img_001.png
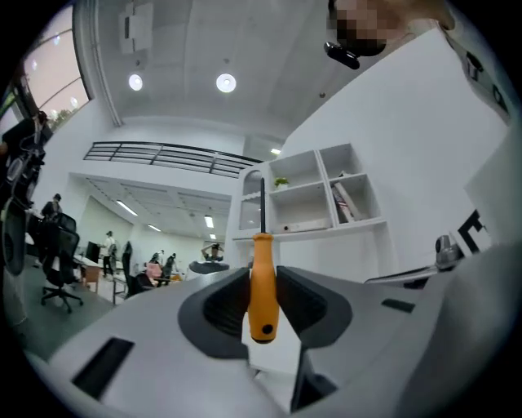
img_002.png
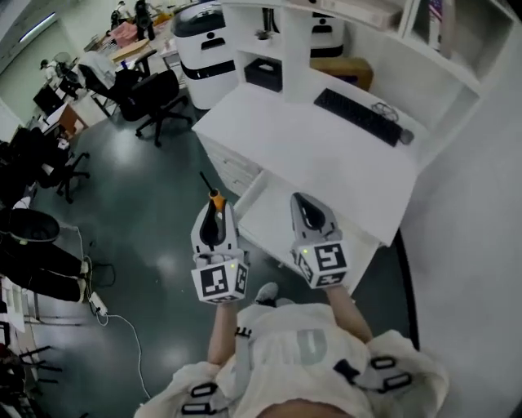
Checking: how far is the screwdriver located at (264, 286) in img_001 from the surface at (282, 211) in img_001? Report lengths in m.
~0.961 m
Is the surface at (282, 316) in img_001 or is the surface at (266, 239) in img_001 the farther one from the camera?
The surface at (282, 316) in img_001
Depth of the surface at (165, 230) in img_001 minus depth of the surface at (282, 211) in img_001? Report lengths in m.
~3.900 m
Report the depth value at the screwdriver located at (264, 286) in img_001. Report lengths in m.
~0.103 m
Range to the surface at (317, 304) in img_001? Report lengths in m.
~0.060 m
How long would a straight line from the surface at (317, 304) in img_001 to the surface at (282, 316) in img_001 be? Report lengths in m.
~0.799 m
